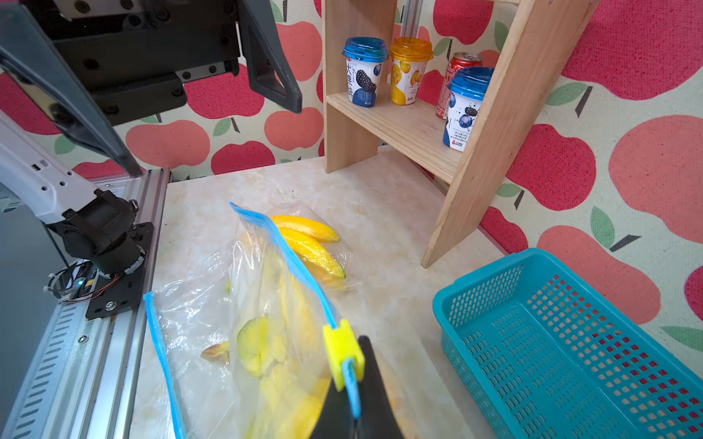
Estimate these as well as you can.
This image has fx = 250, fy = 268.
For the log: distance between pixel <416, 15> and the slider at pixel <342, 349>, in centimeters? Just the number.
83.8
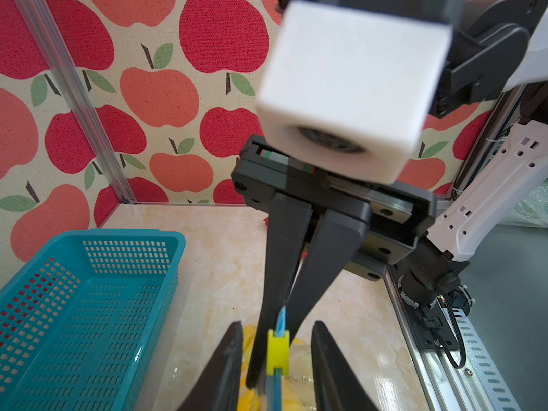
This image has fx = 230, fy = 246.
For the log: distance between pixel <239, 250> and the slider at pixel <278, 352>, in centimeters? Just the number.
49.2
